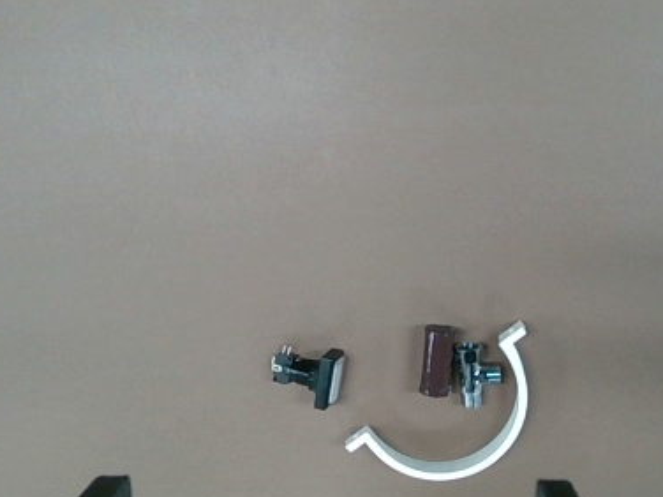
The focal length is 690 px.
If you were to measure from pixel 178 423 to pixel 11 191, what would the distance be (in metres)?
0.271

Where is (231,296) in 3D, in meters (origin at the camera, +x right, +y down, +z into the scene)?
(-0.092, 0.045, 0.645)

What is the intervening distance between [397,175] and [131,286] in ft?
0.892

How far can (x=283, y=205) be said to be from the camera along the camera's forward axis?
62.6 cm

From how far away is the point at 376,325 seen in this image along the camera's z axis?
0.629 meters

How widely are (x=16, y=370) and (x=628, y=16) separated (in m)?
0.653

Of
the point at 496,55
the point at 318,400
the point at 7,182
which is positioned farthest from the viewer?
the point at 7,182

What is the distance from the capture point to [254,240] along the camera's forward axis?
2.080ft

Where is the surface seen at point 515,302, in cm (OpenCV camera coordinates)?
(16.7, 4.9, 60.7)

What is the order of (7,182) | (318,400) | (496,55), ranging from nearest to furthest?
1. (496,55)
2. (318,400)
3. (7,182)

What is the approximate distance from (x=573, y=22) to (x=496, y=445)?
1.245 feet

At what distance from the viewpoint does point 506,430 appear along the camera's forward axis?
0.614 metres

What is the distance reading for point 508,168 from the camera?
592 mm

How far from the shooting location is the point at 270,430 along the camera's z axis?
659 millimetres

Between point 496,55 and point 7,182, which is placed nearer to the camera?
point 496,55

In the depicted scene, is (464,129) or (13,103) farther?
(13,103)

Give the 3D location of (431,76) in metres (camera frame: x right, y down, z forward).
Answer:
(0.087, -0.149, 0.590)

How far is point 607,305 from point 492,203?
138 millimetres

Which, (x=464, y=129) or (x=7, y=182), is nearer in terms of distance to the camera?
(x=464, y=129)

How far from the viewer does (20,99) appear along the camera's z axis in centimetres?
64.6

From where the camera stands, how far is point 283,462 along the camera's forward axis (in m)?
0.662

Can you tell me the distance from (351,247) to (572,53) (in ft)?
0.833

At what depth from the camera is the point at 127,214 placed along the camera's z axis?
64.7 cm
